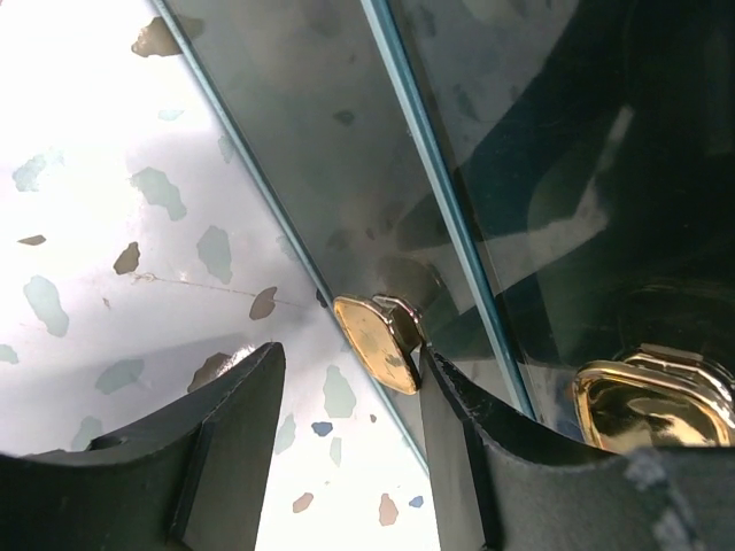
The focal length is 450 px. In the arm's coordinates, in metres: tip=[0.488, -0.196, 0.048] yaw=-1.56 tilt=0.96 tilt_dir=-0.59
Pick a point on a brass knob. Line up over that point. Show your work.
Brass knob: pixel (381, 327)
Going straight down, the gripper lands at: (296, 334)
Error right in the image ≈ 0.006 m
Error up in the image ≈ 0.009 m
Image right, in the arm's axes = (cos(yaw), sin(yaw)) = (cos(-1.56), sin(-1.56)) = (0.011, -1.000)
Image up, in the arm's axes = (-sin(yaw), cos(yaw)) = (1.000, 0.011)
Move = error right × image right + error up × image up = 0.006 × (0.011, -1.000) + 0.009 × (1.000, 0.011) = (0.009, -0.006) m
Target = tip + move = (0.488, -0.196) + (0.009, -0.006) = (0.497, -0.202) m
Length of the move = √(0.009² + (-0.006)²) = 0.011 m
Lined up before the move (within 0.02 m)? 0.011 < 0.02, so yes
